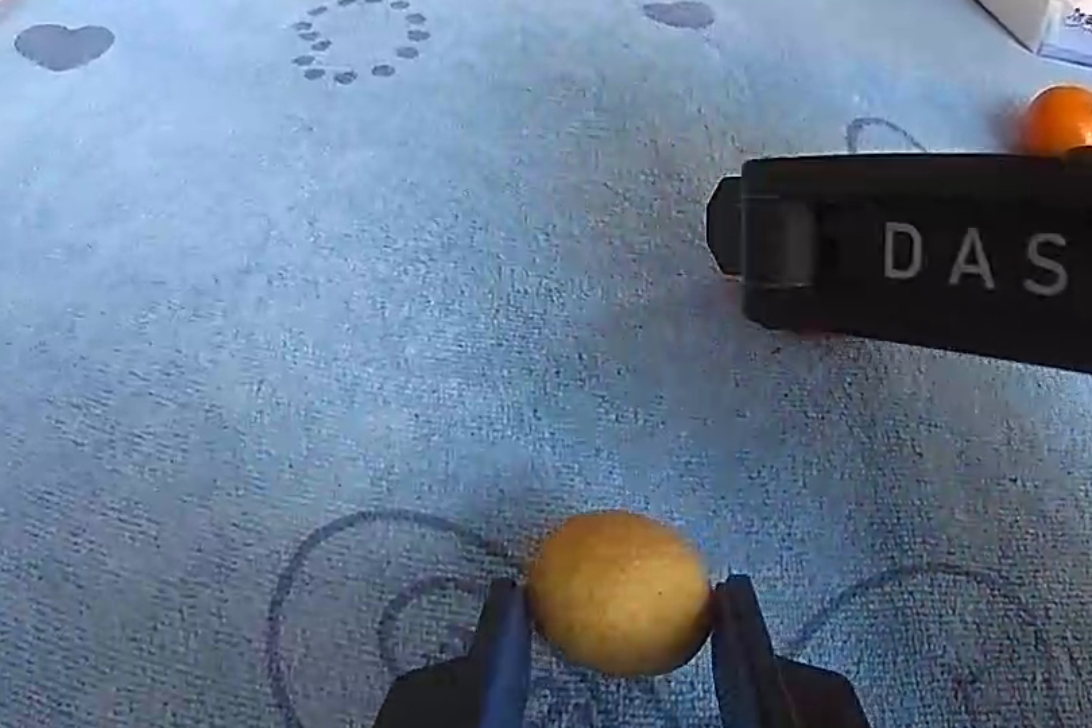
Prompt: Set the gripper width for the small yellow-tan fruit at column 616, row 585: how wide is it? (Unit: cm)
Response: 2.5 centimeters

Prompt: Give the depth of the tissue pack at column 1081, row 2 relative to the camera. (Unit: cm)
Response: 31.3 centimeters

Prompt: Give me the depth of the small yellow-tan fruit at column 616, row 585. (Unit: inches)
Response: 4.3 inches

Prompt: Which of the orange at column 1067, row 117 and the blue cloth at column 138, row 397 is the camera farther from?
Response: The orange

